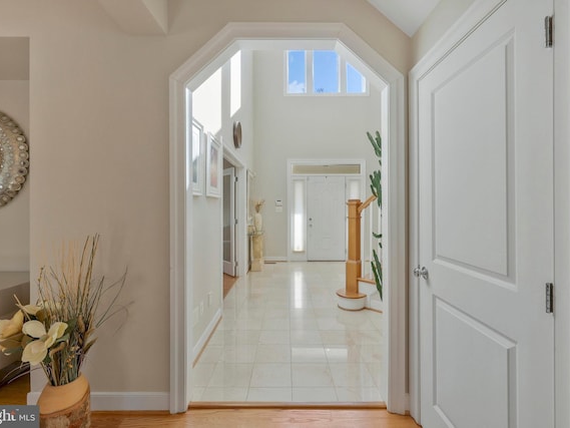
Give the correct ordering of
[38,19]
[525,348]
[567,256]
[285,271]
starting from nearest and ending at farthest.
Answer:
[567,256]
[525,348]
[38,19]
[285,271]

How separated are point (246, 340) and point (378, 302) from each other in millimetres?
1641

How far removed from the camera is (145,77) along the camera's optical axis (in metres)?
1.82

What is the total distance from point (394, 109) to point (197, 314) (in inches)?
84.8

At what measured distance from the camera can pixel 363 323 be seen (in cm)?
324

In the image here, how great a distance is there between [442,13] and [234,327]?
295cm

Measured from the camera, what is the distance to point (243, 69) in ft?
19.3

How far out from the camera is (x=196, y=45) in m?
1.81

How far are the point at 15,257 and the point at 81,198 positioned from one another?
37.6 inches

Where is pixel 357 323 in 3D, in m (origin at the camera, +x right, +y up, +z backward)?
(0.75, -1.13, -3.23)

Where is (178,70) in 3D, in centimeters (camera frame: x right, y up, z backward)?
(-60, 81, -179)

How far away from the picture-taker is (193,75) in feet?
5.93

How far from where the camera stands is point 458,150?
1.36m

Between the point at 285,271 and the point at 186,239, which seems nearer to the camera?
the point at 186,239

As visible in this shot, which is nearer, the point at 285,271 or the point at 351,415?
the point at 351,415

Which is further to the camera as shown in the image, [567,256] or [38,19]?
[38,19]

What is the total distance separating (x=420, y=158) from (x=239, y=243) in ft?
13.8

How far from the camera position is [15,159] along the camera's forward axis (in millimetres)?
2164

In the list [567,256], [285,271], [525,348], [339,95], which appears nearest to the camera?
[567,256]

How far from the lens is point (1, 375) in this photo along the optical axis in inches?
83.0

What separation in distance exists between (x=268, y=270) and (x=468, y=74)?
5264 mm

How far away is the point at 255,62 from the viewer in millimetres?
7170

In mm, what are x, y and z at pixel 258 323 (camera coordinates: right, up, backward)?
(-267, -1126, -3241)
